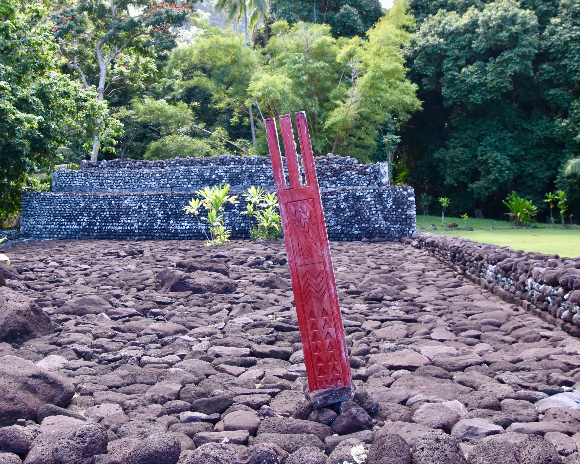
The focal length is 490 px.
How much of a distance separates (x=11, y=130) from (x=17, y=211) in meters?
6.47

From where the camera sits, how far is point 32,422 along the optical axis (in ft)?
9.75

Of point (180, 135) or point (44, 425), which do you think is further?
point (180, 135)

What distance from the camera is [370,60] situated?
20.8 m

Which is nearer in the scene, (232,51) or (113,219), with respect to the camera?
(113,219)

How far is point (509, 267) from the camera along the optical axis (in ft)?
22.0

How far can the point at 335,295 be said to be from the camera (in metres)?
3.17

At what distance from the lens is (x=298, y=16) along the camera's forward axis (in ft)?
87.5

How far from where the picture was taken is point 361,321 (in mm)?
5609

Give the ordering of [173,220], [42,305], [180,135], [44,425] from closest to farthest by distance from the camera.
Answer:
[44,425] < [42,305] < [173,220] < [180,135]

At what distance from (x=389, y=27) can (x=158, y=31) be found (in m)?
11.5

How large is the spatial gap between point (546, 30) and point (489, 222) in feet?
30.2

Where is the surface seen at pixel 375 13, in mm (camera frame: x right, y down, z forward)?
(4755, -12058, 27156)

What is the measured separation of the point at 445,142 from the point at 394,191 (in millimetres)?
13738

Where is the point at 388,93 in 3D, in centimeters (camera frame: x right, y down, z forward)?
(429, -602, 2133)

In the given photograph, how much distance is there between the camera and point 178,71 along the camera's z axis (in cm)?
2795

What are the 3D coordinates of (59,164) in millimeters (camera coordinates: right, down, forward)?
(-9751, -2832, 20719)

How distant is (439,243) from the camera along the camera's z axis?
1097cm

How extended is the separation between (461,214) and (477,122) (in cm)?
478

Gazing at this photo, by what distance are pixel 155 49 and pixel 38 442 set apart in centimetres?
2623

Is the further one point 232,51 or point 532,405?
point 232,51

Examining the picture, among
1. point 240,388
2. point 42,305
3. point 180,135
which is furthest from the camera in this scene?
point 180,135

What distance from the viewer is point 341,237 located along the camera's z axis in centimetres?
1513
